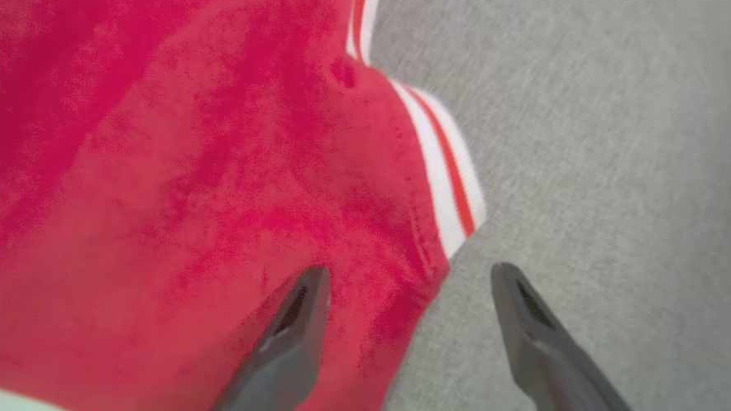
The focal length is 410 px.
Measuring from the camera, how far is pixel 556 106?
0.601 ft

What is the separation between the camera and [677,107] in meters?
0.207

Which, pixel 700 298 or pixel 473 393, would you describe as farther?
pixel 700 298

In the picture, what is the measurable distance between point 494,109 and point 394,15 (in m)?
0.057

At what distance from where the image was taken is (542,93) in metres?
0.182

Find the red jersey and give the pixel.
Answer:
(94, 136)

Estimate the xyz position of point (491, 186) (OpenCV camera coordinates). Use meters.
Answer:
(0.052, -0.008, 0.164)

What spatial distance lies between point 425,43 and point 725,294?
0.207 m

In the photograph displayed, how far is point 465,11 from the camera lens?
17.9 cm

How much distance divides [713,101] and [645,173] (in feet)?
0.269

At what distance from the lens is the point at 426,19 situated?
17.2 cm

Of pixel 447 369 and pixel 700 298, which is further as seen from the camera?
pixel 700 298

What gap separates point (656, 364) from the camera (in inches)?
6.89

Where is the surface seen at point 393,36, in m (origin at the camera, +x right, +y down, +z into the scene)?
(0.011, -0.068, 0.166)

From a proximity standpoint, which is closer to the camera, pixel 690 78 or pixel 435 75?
pixel 435 75

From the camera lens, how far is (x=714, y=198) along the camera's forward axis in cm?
20.4

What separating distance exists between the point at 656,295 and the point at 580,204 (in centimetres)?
6.2

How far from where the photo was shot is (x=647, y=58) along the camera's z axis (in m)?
0.207
